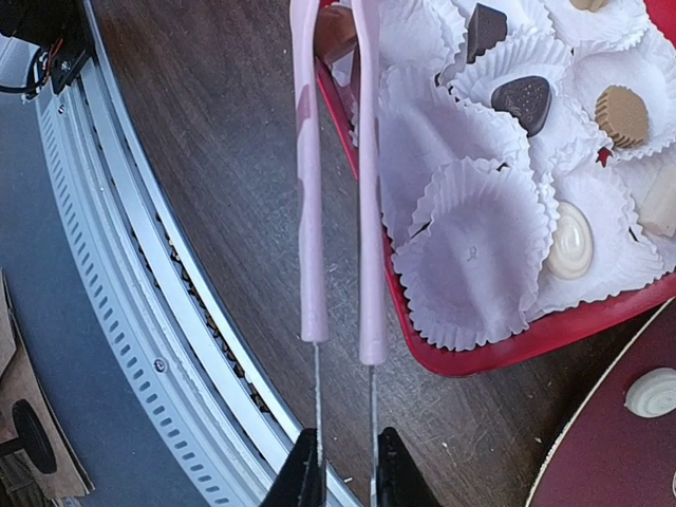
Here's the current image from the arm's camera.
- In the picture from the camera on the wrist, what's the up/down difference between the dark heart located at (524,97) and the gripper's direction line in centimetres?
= up 9.5
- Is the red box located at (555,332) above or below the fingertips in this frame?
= above
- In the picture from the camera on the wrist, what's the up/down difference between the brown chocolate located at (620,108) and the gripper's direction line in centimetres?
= up 9.9
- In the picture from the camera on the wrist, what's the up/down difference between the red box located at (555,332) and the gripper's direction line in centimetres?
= up 1.0
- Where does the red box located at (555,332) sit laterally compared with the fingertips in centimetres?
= right 8.0
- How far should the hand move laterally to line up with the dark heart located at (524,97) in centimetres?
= right 8.3
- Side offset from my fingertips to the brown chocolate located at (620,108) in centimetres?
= right 13.1
